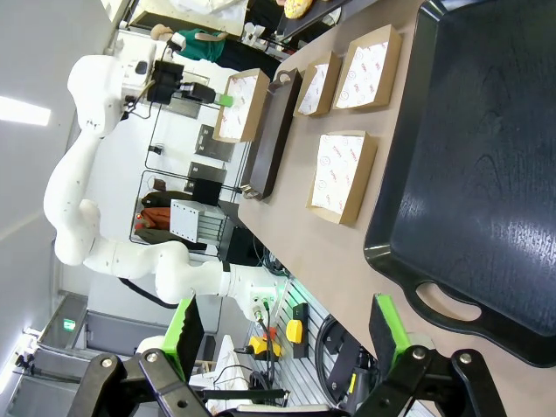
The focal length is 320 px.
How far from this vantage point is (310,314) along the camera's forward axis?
0.80 metres

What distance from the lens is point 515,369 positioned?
7.46 inches

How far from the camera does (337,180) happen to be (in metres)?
0.52

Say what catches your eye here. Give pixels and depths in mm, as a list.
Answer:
- large black tray [469,156]: 290 mm

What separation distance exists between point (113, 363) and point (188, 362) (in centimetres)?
3.0

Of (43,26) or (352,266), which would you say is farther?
(43,26)

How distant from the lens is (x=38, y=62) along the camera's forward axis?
201.3 centimetres

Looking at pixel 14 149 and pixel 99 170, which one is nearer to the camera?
pixel 14 149

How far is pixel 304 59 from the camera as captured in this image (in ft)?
2.83

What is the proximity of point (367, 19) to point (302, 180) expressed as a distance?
0.38m

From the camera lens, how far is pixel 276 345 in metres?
0.91

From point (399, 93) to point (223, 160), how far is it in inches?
156.52

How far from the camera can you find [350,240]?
1.569 feet

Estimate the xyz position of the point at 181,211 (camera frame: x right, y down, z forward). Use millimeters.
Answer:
(-647, 16, 2061)

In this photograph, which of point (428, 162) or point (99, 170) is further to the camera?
point (99, 170)

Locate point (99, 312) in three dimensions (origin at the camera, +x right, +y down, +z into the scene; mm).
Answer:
(-2489, 1433, 3762)

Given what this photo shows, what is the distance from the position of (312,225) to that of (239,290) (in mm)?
480

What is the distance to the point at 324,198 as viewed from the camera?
0.55 m
